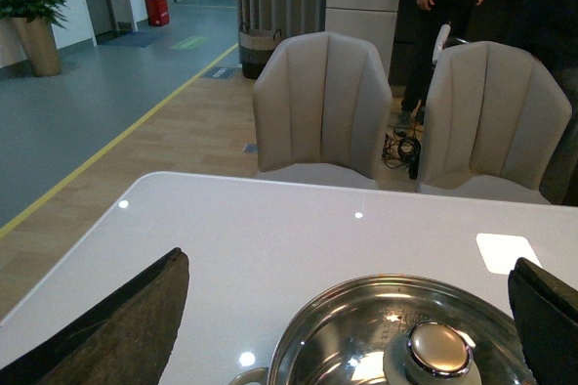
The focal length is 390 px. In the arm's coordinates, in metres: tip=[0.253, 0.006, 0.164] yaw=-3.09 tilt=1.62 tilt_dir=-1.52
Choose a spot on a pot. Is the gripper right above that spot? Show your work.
Pot: at (322, 333)
Where the gripper would land: below the image
Error right in the image ≈ 0.009 m
Error up in the image ≈ 0.177 m
Image right, in the arm's axes = (cos(yaw), sin(yaw)) = (cos(-3.09), sin(-3.09)) = (-0.999, -0.052)
Image up, in the arm's axes = (-sin(yaw), cos(yaw)) = (0.052, -0.999)
Move = error right · image right + error up · image up = 0.009 · (-0.999, -0.052) + 0.177 · (0.052, -0.999) = (0.000, -0.177) m
Goal = tip + move = (0.253, 0.006) + (0.000, -0.177) = (0.253, -0.171) m
Length of the move = √(0.000² + (-0.177)²) = 0.177 m
Lined up (within 0.02 m)? 0.177 ≥ 0.02, so no
